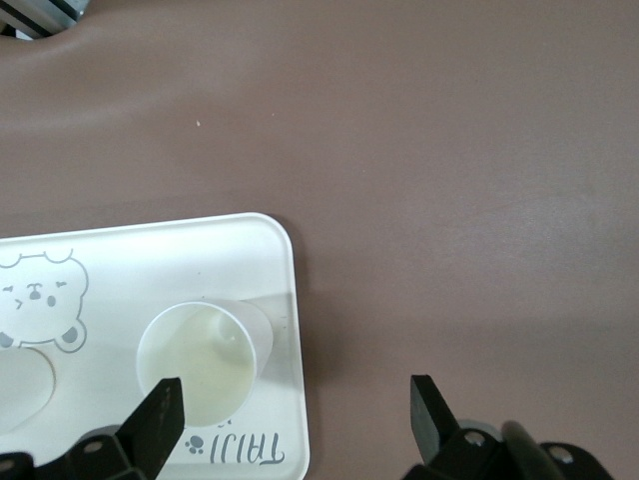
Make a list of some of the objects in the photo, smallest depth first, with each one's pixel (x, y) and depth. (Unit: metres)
- white plastic cup: [218, 350]; 0.315 m
- white tray: [107, 286]; 0.332 m

